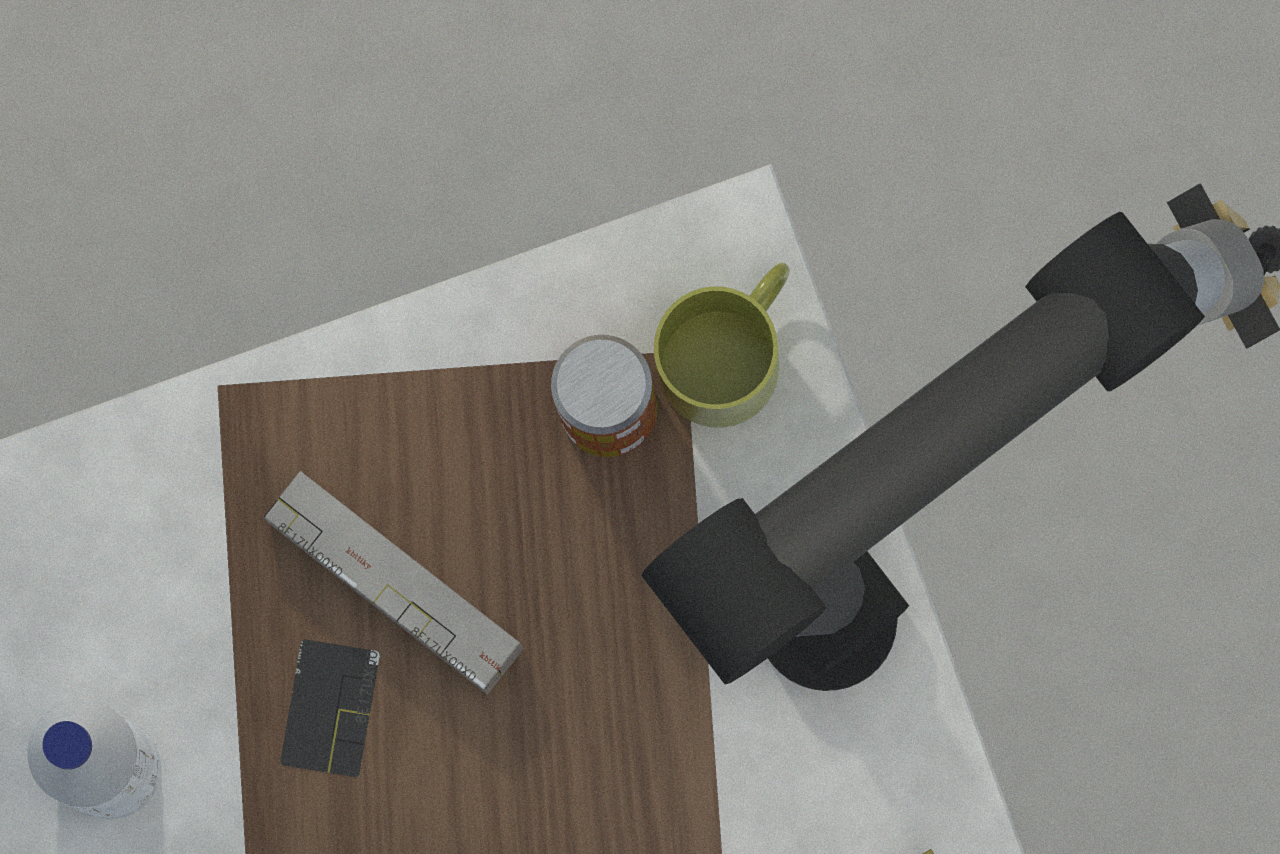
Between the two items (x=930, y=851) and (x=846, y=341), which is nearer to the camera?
(x=930, y=851)

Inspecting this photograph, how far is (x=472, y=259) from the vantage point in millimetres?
4331

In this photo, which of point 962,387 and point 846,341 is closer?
point 962,387

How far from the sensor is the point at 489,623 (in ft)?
11.388

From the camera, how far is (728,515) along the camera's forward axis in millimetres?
2913

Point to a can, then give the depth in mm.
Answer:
(604, 395), 3411 mm

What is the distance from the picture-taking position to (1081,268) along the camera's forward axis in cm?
300.7

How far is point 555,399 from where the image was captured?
341.4 centimetres

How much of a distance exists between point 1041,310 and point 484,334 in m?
0.633

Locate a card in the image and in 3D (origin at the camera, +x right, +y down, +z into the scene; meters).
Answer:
[330,708], at (-0.208, 0.189, 3.510)

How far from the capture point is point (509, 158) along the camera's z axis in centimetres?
434.1

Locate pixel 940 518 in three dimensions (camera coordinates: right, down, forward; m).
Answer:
(0.247, 0.075, 4.288)

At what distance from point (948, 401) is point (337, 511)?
25.28 inches

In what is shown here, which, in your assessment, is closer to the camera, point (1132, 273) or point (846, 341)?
point (1132, 273)

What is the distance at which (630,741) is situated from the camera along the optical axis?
3.501 meters

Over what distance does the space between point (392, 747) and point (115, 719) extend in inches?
8.87

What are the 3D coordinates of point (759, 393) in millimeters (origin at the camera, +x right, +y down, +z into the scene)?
(79, -22, 3450)

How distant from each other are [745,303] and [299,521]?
33.1cm

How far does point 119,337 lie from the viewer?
4332mm
